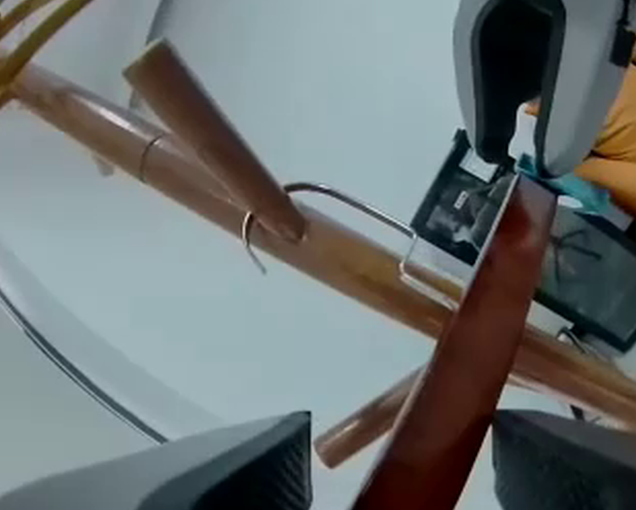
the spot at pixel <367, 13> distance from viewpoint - 117 centimetres
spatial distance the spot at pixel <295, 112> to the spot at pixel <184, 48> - 78 centimetres
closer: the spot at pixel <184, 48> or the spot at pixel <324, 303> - the spot at pixel <324, 303>
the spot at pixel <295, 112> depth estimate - 140 centimetres
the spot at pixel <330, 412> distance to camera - 71 centimetres
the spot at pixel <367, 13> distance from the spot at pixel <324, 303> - 126 centimetres
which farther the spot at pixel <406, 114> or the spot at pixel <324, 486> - the spot at pixel <406, 114>
